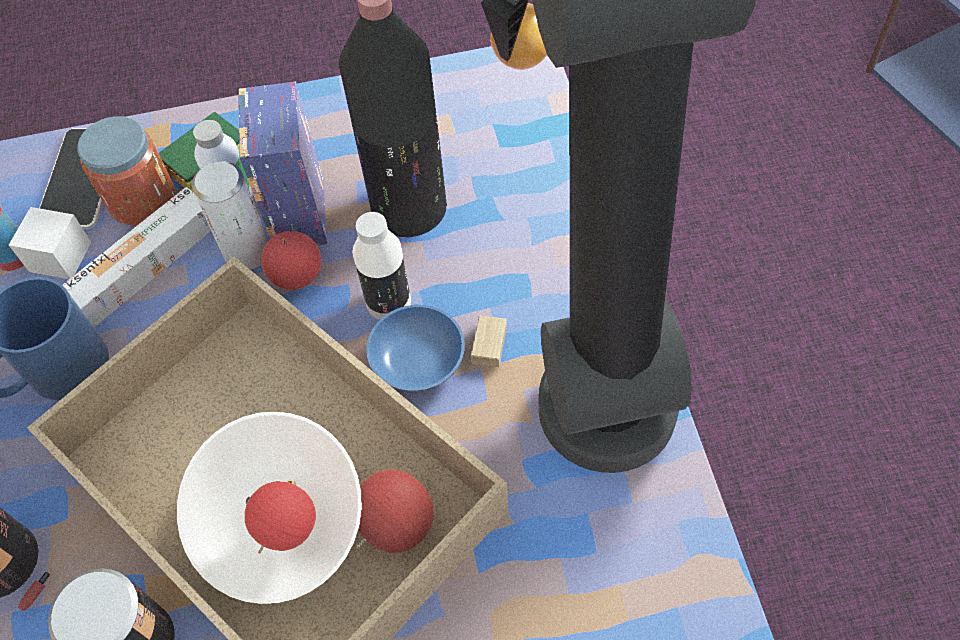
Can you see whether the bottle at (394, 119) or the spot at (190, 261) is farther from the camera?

spot at (190, 261)

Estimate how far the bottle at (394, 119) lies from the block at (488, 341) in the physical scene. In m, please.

0.247

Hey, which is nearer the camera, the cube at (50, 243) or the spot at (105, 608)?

spot at (105, 608)

